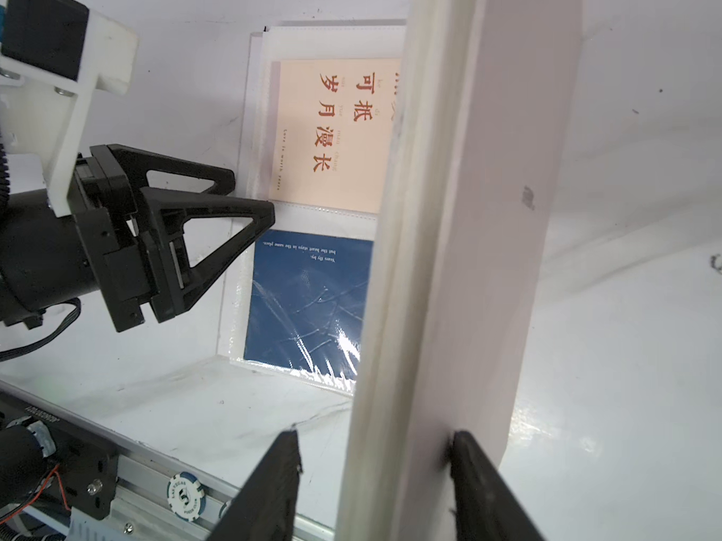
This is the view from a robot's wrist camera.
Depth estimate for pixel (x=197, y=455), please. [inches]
13 inches
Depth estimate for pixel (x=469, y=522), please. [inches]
3 inches
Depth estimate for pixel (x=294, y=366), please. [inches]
11 inches
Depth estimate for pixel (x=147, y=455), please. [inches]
13 inches
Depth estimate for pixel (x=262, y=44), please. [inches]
11 inches
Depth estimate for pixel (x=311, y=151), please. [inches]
10 inches
